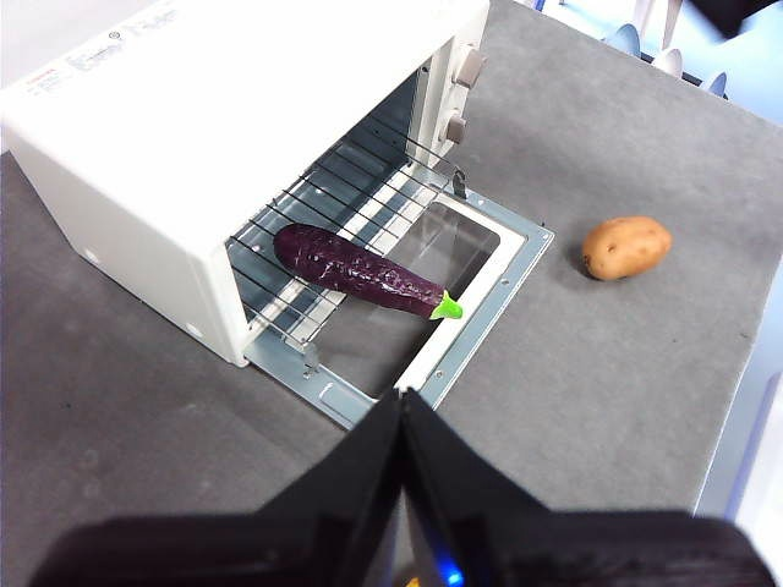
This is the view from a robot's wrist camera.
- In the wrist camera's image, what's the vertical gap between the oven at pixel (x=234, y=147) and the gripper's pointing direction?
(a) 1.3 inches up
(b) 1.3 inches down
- a
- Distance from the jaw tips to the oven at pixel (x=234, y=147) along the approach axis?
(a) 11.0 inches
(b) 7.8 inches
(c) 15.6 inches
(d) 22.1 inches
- a
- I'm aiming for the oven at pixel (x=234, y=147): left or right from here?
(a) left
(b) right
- a
